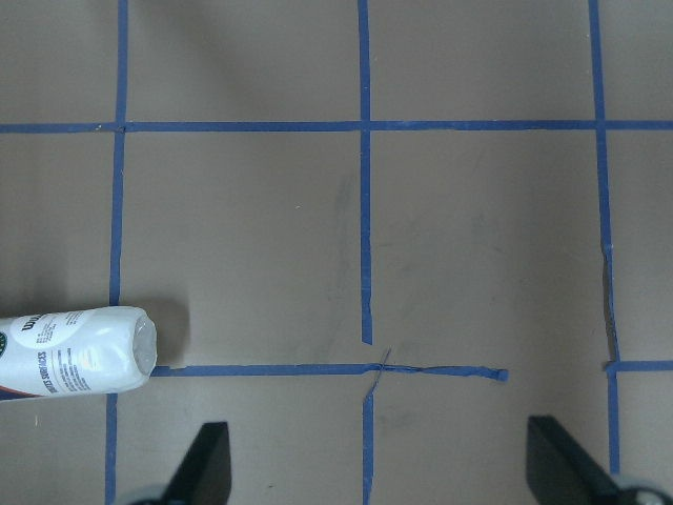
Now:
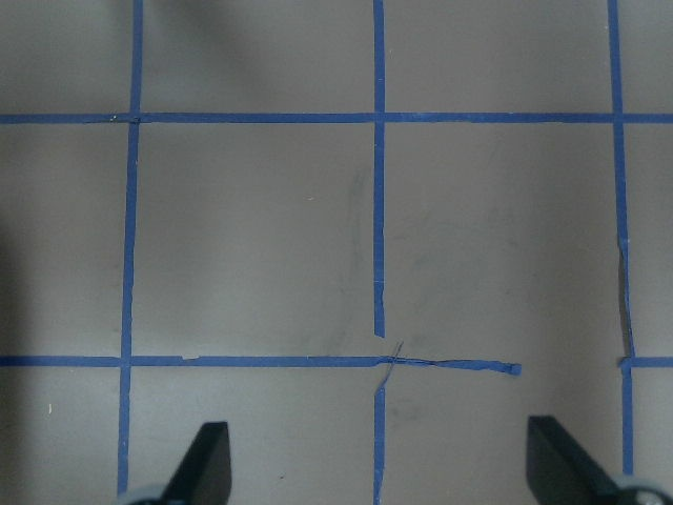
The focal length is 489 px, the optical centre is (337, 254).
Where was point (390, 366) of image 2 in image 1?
[378, 373]
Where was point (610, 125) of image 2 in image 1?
[593, 132]
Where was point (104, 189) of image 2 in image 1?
[89, 199]
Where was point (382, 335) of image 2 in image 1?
[370, 342]
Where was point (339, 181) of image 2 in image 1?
[325, 189]
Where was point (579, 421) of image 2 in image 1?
[566, 425]
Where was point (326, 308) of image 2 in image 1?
[314, 316]
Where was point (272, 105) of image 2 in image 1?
[258, 114]
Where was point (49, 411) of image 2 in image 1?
[35, 424]
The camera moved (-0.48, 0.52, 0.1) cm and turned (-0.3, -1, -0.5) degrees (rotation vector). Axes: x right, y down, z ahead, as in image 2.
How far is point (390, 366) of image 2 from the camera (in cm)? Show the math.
In image 1: (378, 373)
Lens distortion: small
With the camera's turn undone = (378, 373) rotated by (0.3, 1, 0.5) degrees = (386, 371)
Parallax in y = 371 - 366 = 5 px, too small to triangulate
Depth by eye ≈ 47.1 cm
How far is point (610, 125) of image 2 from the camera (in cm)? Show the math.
In image 1: (593, 132)
Lens distortion: small
With the camera's turn undone = (593, 132) rotated by (0.3, 1, 0.5) degrees = (605, 130)
Parallax in x = 605 - 610 = -5 px, too small to triangulate
Depth by eye ≈ 48.1 cm
